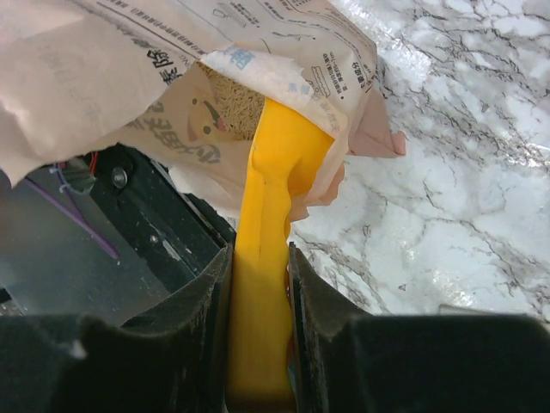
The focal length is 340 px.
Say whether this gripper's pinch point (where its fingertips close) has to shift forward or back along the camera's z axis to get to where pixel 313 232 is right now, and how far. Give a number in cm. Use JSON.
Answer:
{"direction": "forward", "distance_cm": 22.7}

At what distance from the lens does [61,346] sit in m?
0.032

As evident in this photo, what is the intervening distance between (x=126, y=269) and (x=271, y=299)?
475mm

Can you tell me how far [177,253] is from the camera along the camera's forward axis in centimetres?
47.1

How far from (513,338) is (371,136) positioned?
296 mm

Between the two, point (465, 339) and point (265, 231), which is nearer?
point (465, 339)

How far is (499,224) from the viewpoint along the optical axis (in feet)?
0.971

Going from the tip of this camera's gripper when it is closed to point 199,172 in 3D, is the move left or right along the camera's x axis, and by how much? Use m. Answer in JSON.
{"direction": "left", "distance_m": 0.044}

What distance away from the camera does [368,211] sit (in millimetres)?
345

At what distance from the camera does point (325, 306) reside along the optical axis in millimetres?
82

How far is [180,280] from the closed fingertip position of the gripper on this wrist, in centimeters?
36.5

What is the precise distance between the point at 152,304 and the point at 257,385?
1.523 ft

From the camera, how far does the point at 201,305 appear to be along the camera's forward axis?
84 millimetres

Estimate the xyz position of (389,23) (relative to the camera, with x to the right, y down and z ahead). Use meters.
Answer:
(0.101, -0.165, 0.300)

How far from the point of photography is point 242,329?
0.109 meters

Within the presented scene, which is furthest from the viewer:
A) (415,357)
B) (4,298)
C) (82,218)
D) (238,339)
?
(4,298)

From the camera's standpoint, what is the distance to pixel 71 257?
0.583 m

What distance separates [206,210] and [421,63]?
0.293 m

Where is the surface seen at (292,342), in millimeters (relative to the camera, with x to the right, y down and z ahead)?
(5, 43, 109)

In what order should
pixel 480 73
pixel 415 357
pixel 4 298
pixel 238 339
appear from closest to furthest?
pixel 415 357 → pixel 238 339 → pixel 480 73 → pixel 4 298

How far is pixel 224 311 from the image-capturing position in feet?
0.339

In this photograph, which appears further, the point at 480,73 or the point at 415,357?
the point at 480,73

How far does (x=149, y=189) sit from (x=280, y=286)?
0.399m

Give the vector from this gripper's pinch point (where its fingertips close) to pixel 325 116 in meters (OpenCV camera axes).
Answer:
(0.030, -0.065, 0.018)

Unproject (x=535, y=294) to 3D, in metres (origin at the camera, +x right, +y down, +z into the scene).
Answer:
(0.229, 0.076, 0.295)

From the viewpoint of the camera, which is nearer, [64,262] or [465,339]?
[465,339]

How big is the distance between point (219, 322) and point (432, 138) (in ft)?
0.916
